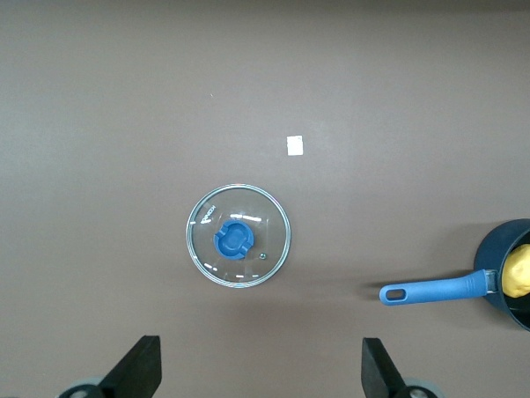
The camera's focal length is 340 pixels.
**Question:** left/right distance from the fingertips to the lid at <260, 255>
[centimeters] A rough figure will do. Digits only. Positive means right.
**Answer:** -3

**Question:** What's the remaining forward stroke to the lid at <260, 255>? [centimeters] A rough figure will do. Digits only.
**Answer:** 40

